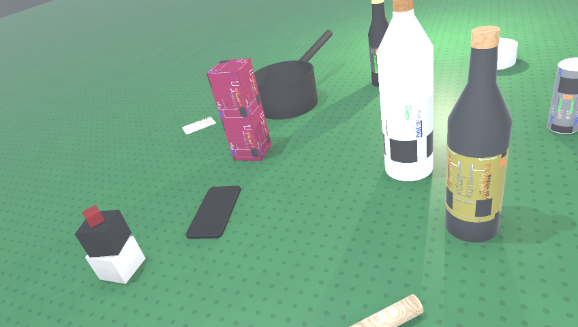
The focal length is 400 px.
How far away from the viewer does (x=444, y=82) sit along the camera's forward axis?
1.044 meters

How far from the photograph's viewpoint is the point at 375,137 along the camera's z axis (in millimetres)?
886

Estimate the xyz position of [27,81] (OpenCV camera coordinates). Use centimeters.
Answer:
(-120.9, -38.0, 187.0)

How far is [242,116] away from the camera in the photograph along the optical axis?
0.840m

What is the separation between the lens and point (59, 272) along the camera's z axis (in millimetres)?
715

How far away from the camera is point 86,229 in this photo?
623mm

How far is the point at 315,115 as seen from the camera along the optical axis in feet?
3.380

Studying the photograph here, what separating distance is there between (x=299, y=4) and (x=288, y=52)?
76.5 centimetres

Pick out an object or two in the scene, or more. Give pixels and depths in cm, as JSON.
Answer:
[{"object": "pot", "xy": [292, 92], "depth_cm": 100.7}, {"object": "card", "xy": [198, 125], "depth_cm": 111.1}, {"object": "block", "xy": [104, 235], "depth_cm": 61.4}]

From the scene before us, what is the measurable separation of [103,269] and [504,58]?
3.370 ft

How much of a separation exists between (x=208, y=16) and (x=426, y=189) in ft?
6.411

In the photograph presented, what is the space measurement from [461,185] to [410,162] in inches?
6.72

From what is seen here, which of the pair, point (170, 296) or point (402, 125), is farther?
point (402, 125)

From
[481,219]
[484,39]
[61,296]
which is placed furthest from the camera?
[61,296]

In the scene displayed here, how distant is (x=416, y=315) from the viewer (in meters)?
0.502

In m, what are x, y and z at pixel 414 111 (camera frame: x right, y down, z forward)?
(0.206, -0.085, 0.662)

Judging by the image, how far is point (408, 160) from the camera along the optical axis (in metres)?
0.715

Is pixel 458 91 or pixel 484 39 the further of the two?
pixel 458 91
